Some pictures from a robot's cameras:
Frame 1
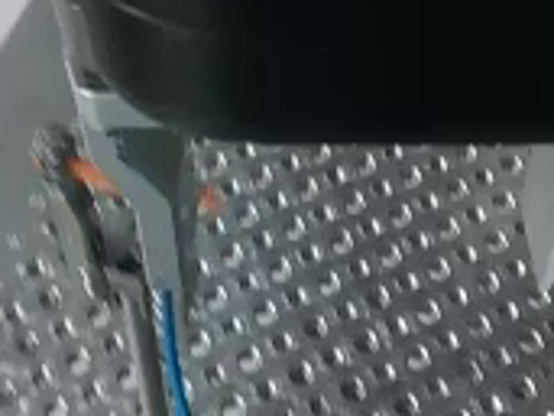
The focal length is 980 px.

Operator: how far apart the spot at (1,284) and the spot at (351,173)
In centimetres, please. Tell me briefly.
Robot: Looks like 14.8 cm.
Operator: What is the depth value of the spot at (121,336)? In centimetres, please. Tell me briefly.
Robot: It's 36.9 cm away.
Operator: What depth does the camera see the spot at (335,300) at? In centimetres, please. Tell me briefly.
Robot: Close to 38.1 cm.
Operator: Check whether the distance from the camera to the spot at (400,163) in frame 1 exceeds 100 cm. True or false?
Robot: False
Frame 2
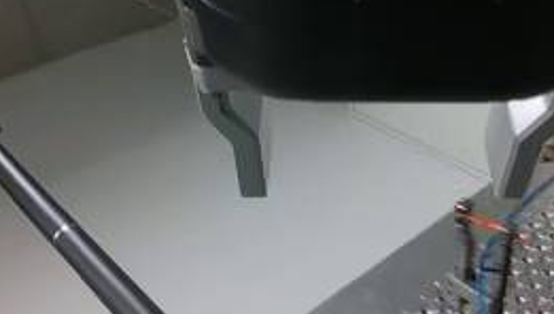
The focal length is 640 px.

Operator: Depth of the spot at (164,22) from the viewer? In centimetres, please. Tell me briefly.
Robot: Approximately 291.3 cm.
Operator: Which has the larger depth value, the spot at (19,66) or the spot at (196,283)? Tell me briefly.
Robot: The spot at (19,66), I'd say.
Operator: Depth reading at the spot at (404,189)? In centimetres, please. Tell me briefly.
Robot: It's roughly 173.3 cm from the lens.
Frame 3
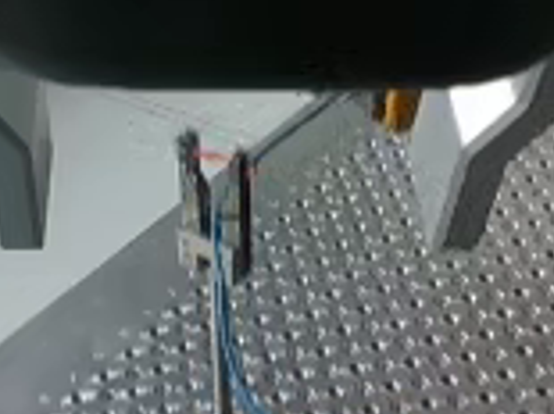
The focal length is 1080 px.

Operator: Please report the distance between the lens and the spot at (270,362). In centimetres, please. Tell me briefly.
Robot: 56.8 cm or so.
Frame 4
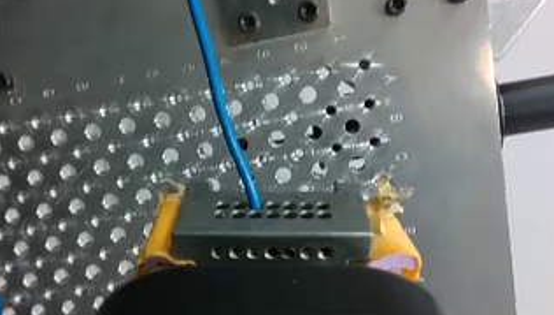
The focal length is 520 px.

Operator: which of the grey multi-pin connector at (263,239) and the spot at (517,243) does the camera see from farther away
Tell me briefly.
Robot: The spot at (517,243) is the farther one.
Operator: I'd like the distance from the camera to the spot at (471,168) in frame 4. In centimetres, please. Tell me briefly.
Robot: About 27.5 cm from the camera.
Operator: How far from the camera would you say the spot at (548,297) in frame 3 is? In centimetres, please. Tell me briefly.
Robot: Maybe 61.0 cm.
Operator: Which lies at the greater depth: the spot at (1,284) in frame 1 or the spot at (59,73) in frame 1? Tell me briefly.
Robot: That's the spot at (59,73) in frame 1.
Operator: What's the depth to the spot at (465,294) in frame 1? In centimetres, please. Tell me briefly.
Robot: I'd say 38.7 cm.
